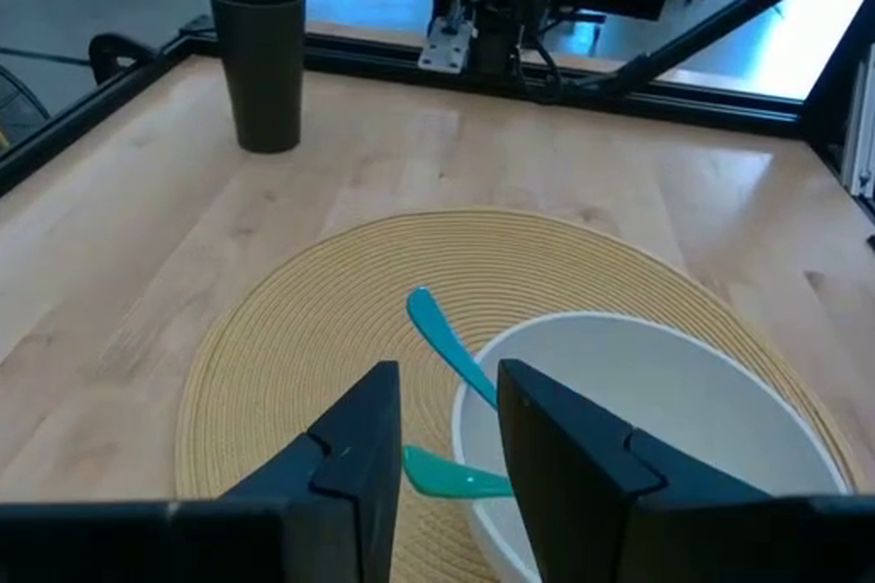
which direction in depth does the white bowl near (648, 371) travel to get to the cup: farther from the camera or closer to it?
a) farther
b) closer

a)

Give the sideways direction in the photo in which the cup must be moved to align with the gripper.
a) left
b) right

b)

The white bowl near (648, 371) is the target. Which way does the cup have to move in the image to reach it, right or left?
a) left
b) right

b)

